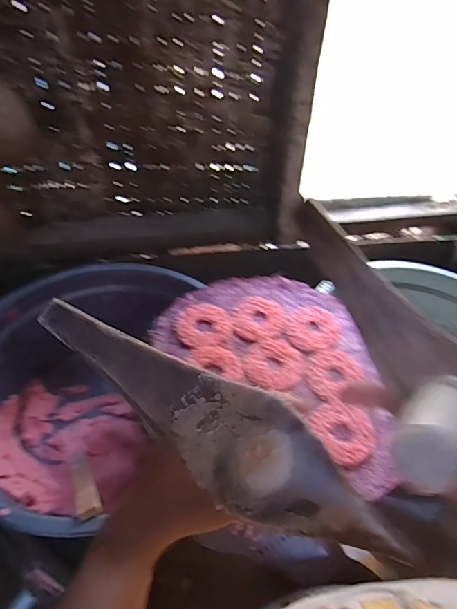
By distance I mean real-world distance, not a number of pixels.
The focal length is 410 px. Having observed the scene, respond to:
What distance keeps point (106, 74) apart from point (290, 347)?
532mm

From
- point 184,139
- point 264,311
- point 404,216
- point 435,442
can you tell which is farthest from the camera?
point 404,216

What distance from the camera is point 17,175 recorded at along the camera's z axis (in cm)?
77.6

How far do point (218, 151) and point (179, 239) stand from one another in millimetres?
216

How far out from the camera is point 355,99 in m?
1.35

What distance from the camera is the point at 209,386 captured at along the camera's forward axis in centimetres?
22.0

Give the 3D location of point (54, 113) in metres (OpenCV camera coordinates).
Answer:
(-0.292, -0.322, 0.713)

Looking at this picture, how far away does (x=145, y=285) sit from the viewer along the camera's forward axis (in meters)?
0.70

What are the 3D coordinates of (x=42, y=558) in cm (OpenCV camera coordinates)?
(-22.5, 30.8, 48.1)

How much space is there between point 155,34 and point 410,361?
649mm

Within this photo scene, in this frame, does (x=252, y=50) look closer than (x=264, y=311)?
No

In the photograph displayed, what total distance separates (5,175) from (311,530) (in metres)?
0.80

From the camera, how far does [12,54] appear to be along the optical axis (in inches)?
25.29

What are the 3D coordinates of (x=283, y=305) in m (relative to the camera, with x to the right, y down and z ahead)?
(0.087, 0.003, 0.638)

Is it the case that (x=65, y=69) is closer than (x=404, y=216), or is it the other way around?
(x=65, y=69)

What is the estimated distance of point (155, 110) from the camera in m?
0.74

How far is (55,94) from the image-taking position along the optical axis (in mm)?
695

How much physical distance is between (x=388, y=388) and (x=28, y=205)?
2.548ft

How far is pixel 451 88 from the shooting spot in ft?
3.58

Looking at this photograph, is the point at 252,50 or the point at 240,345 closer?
the point at 240,345

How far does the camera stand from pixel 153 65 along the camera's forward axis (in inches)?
27.19

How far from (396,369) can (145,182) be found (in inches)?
27.26

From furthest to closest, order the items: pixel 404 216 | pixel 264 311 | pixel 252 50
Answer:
pixel 404 216 > pixel 252 50 > pixel 264 311
